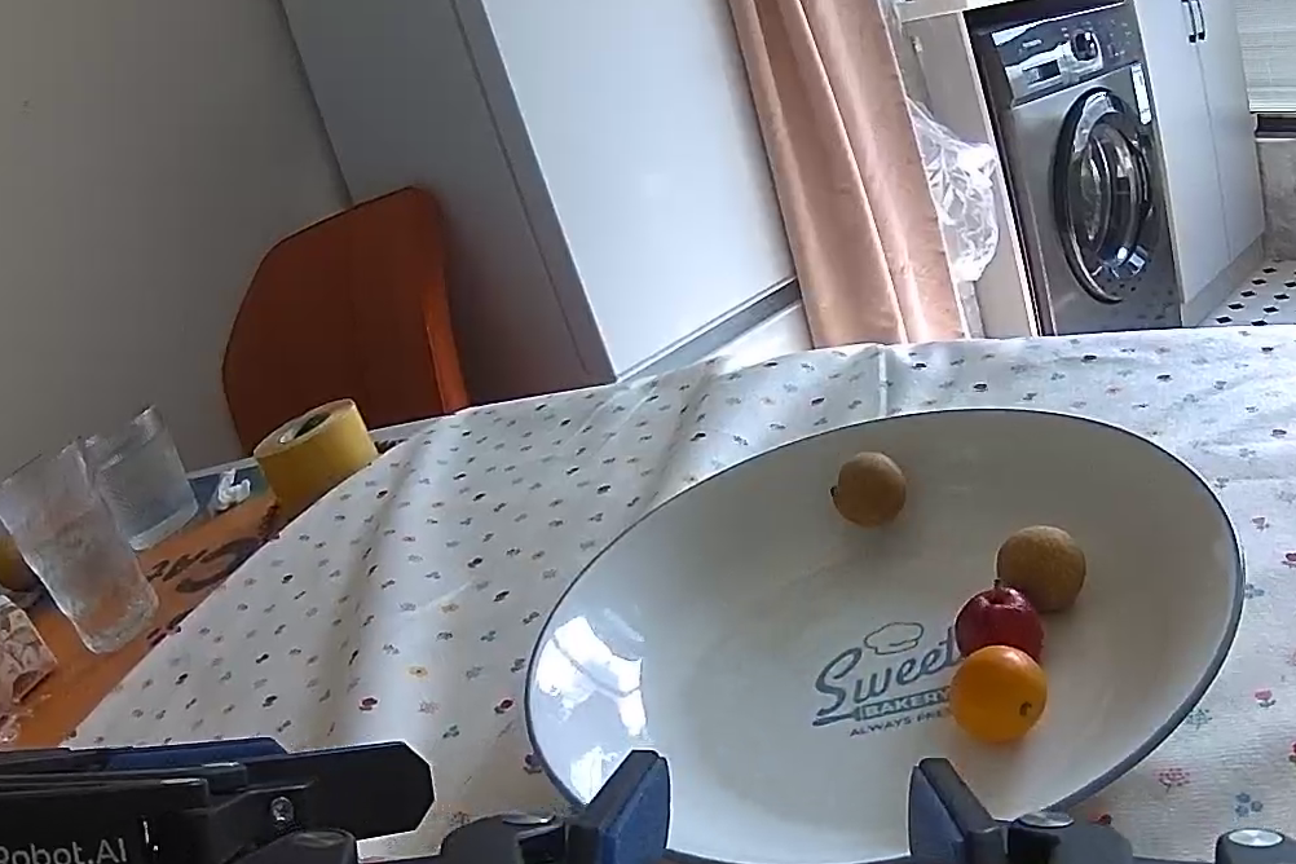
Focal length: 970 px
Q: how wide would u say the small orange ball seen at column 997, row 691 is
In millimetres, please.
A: 25 millimetres.
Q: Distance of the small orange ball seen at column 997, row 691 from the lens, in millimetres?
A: 239 millimetres.
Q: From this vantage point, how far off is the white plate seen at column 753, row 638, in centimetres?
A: 31.9 centimetres.
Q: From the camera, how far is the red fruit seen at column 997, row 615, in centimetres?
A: 26.8 centimetres.
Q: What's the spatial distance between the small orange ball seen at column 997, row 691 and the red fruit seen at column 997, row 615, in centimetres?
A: 3.5 centimetres.
